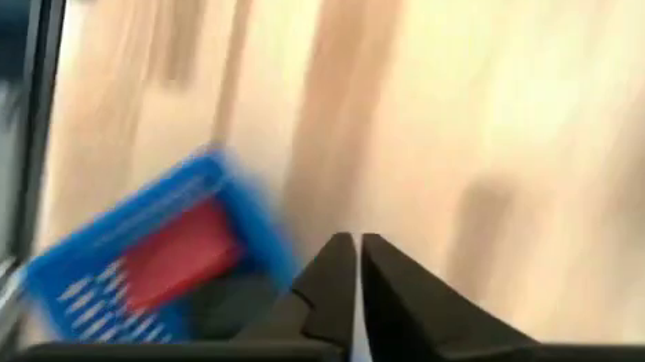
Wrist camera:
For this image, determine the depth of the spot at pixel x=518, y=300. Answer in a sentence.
The estimated depth of the spot at pixel x=518, y=300 from the camera is 22.7 cm.
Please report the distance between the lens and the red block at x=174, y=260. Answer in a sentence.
The red block at x=174, y=260 sits 22.2 cm from the camera.
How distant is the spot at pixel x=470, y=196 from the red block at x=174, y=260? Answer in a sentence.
The estimated distance from the spot at pixel x=470, y=196 to the red block at x=174, y=260 is 15.1 cm.
